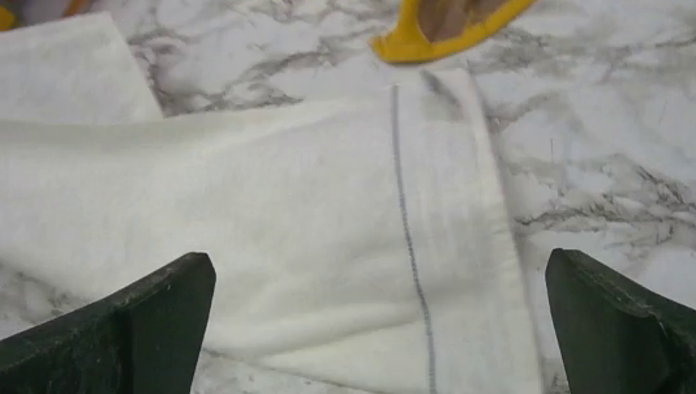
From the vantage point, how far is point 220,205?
458mm

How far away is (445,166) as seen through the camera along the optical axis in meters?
0.416

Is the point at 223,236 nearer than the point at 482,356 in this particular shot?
No

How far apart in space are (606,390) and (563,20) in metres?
0.417

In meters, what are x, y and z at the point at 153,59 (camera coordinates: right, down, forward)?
(-0.219, -0.156, 0.663)

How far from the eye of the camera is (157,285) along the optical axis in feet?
0.395

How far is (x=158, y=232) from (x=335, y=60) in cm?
22.4

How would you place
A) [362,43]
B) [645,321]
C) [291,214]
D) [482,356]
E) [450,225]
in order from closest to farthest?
[645,321] → [482,356] → [450,225] → [291,214] → [362,43]

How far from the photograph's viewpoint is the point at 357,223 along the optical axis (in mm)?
421

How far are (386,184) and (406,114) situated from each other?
62 millimetres

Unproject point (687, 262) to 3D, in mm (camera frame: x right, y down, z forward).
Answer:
(215, 42, 336)

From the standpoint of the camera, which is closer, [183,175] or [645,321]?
[645,321]

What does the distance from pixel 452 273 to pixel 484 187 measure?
6.6cm

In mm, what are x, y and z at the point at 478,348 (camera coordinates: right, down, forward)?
(87, 101, 370)

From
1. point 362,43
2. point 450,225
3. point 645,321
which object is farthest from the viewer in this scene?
point 362,43

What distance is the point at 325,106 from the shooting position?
0.469 metres

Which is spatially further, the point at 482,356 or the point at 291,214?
the point at 291,214

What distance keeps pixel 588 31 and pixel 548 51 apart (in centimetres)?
3.6

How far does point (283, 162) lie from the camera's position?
17.78 inches

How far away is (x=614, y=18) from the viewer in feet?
1.426

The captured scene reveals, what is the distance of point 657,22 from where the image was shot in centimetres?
41.7

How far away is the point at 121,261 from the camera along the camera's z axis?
470 mm

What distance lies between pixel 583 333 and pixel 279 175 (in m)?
0.351
